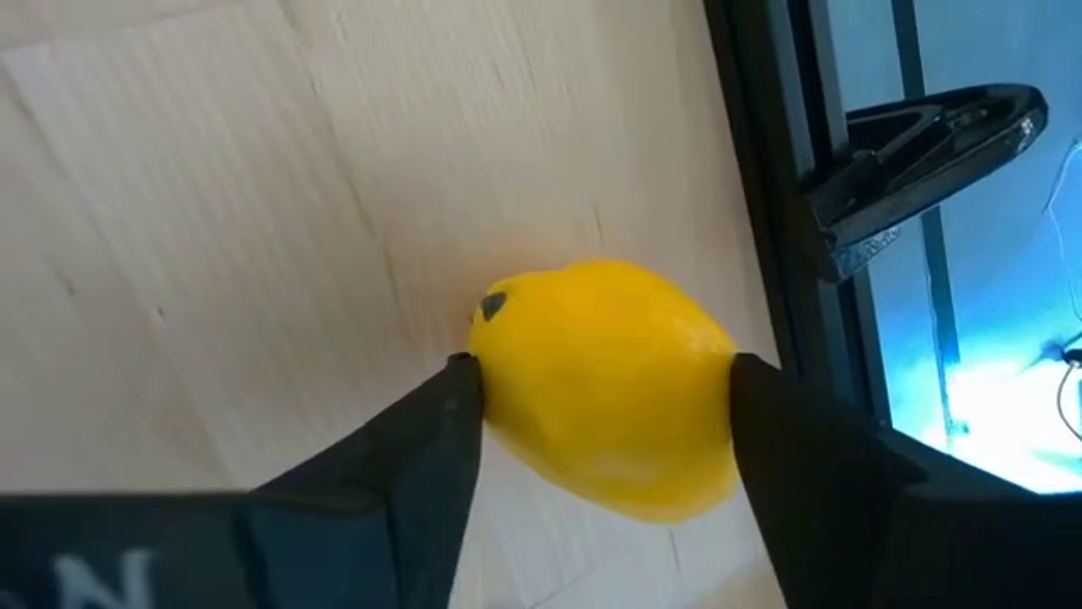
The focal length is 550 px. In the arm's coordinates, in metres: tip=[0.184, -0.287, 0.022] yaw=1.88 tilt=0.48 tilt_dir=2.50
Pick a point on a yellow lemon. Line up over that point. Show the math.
Yellow lemon: pixel (609, 406)
Spot straight below the gripper: (591, 394)
Offset right in the image ≈ -0.002 m
Offset up in the image ≈ 0.000 m
Image right, in the arm's axes = (cos(yaw), sin(yaw)) = (cos(1.88), sin(1.88)) = (-0.304, 0.953)
Image up, in the arm's axes = (-sin(yaw), cos(yaw)) = (-0.953, -0.304)
Move = offset right · image right + offset up · image up = -0.002 · (-0.304, 0.953) + 0.000 · (-0.953, -0.304) = (0.001, -0.002) m
New position = tip + move = (0.184, -0.287) + (0.001, -0.002) = (0.185, -0.289) m
Distance to move = √(0.001² + (-0.002)²) = 0.002 m
Lined up to begin with (within 0.02 m)? 0.002 < 0.02, so yes
